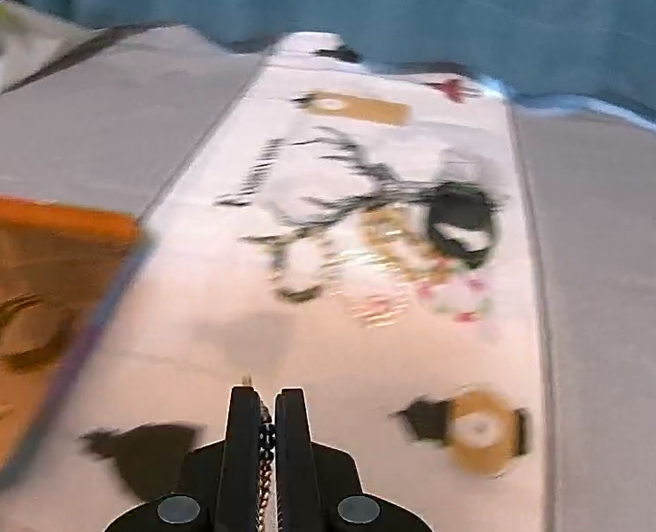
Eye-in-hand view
### how far away is the point at (87, 64) from the camera in this shot
It's roughly 688mm from the lens.

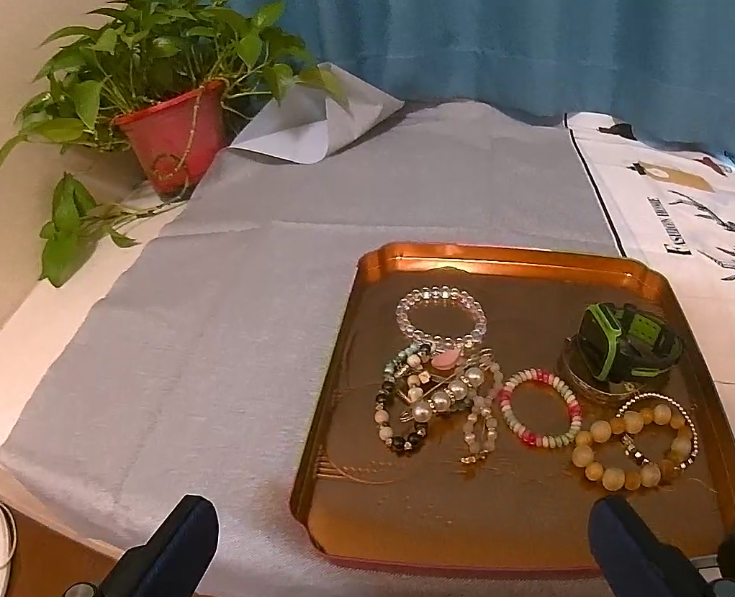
### how far away is the point at (118, 365) from the camera in this shot
It's roughly 325mm from the lens.

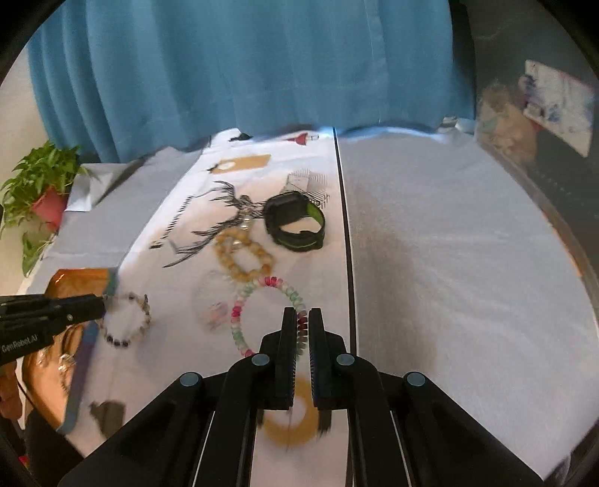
### how far away is the point at (390, 122) from the camera in this shot
It's roughly 409mm from the lens.

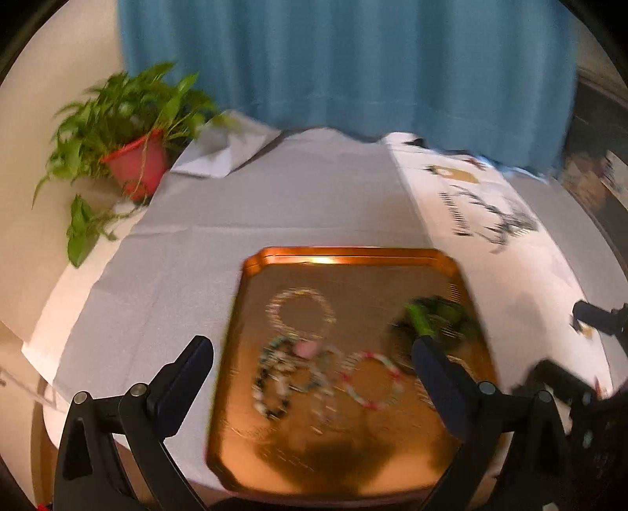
### how far away is the point at (472, 423) from the camera in this shot
It's roughly 49mm from the lens.

